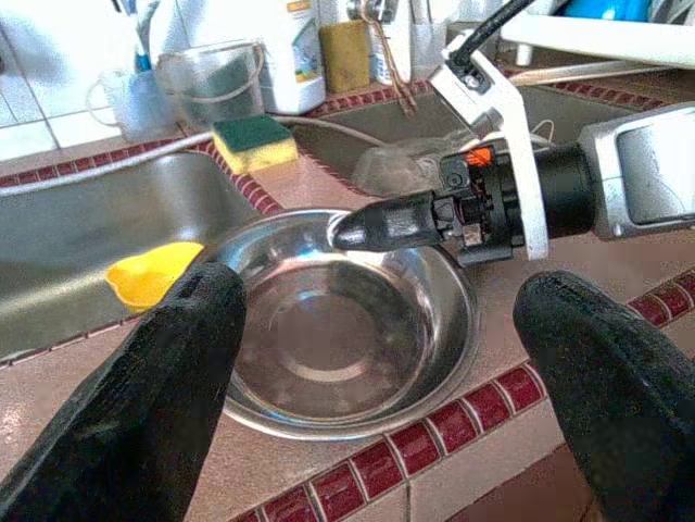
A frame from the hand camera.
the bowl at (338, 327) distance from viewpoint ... 24.4 centimetres
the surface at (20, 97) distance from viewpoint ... 50.7 centimetres
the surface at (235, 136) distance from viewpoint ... 45.1 centimetres
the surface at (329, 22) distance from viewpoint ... 63.2 centimetres
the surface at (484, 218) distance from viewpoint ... 21.6 centimetres
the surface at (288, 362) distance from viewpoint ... 22.8 centimetres
